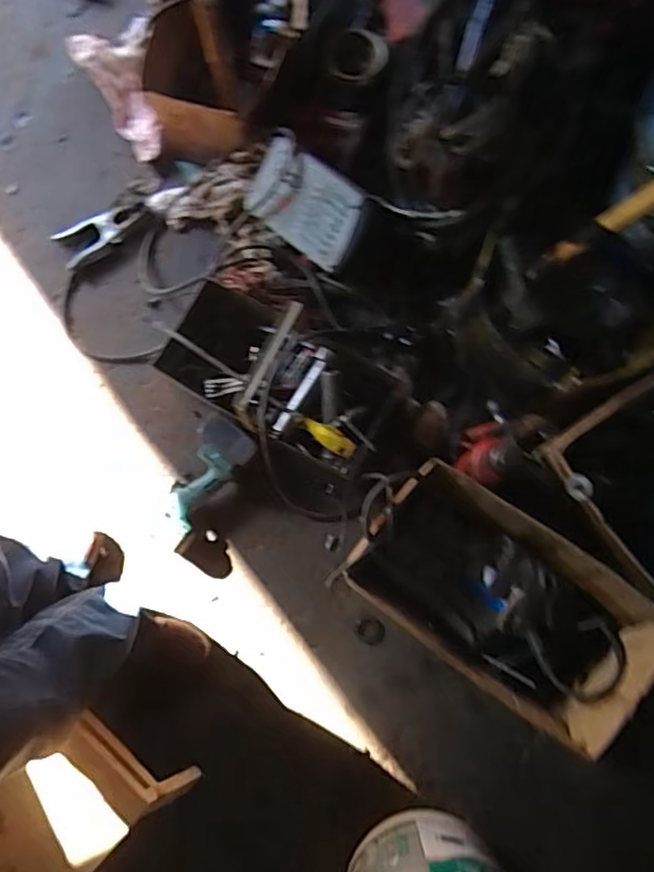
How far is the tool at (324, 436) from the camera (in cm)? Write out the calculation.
Edge pixels: (304, 418), (349, 458)
Physical size across the line of sight ≈ 10.0 cm
Size in pixels = √((349 - 304)² + (458 - 418)²) = 60 px
Focal length ≈ 590 px
Depth = focal length × physical size / size in pixels = 590 × 10.0 / 60 = 98.3 cm
